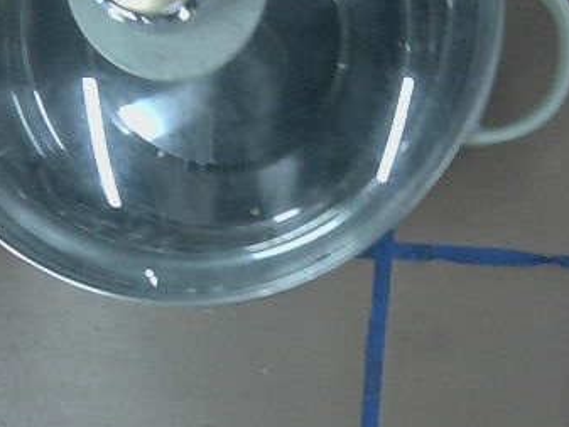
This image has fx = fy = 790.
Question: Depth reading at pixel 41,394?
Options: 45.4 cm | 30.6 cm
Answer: 45.4 cm

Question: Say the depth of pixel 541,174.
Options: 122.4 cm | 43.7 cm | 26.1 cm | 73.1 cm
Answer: 43.7 cm

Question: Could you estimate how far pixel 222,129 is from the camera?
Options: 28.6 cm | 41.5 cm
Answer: 41.5 cm

